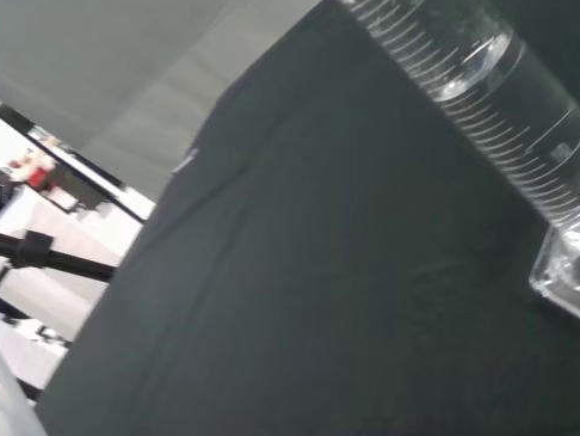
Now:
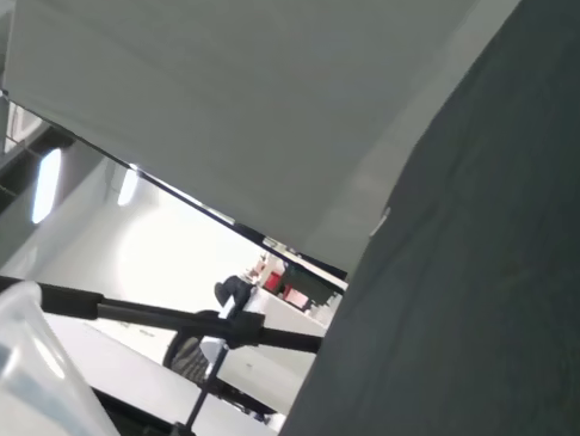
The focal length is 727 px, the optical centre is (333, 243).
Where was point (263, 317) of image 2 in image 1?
[51, 239]
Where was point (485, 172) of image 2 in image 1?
[299, 152]
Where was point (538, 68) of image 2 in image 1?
[357, 64]
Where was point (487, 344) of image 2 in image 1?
[293, 323]
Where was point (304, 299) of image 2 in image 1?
[72, 200]
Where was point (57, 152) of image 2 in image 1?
out of view
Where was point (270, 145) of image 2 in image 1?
[61, 42]
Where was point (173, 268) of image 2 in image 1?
out of view
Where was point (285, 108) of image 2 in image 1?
[84, 7]
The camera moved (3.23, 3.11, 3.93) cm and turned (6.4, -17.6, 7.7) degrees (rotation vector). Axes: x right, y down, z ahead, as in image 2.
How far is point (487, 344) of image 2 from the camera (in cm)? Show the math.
In image 1: (293, 323)
Lens distortion: small
Corrected for the turn = (293, 323) rotated by (-6.4, 17.6, -7.7) degrees = (539, 400)
Disparity in y = 400 - 344 = 56 px
Pixels from centre = 400 - 243 = 157 px
Depth = (focal length × move down - pixels from centre × move ahead) / disparity = (727 × 3.11 - 157 × 3.93) / 56 = (2260.97 - 617.01) / 56 = 1643.96 / 56 = 29.4 cm
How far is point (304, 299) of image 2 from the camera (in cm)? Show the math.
In image 1: (72, 200)
Lens distortion: small
Corrected for the turn = (72, 200) rotated by (-6.4, 17.6, -7.7) degrees = (307, 301)
Disparity in x = 307 - 304 = 3 px, too small to triangulate
Depth ≈ 647.9 cm
